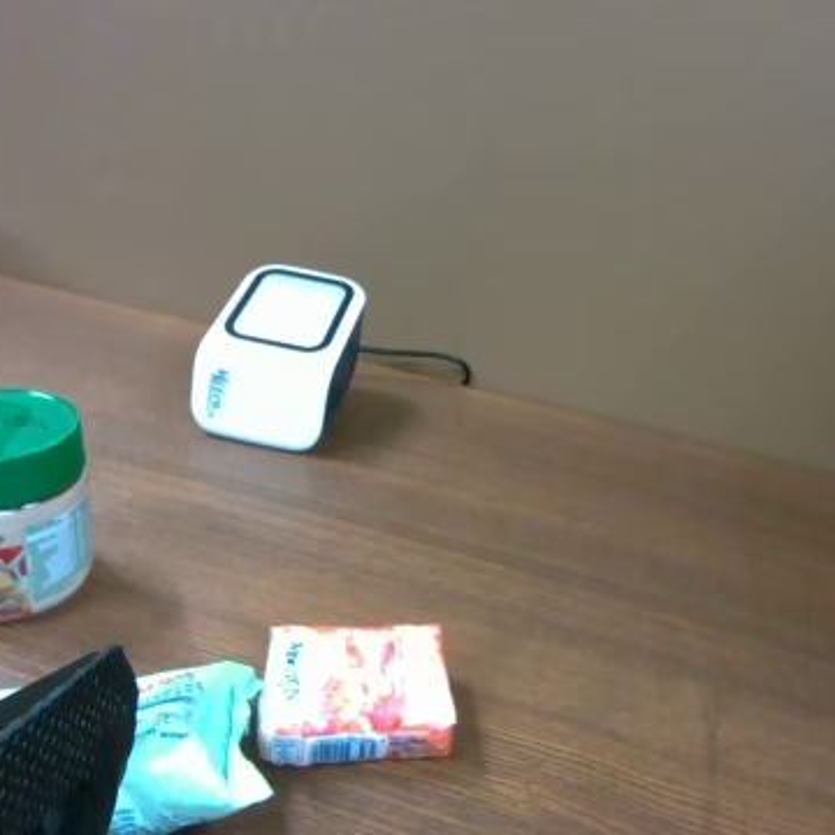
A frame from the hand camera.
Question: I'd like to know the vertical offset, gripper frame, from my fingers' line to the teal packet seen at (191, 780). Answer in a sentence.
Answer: Jog 13.2 centimetres down.

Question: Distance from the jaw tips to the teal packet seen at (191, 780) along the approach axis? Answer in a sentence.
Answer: That'd be 9.4 centimetres.

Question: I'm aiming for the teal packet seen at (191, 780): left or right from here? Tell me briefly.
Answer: Going by the photo, left.

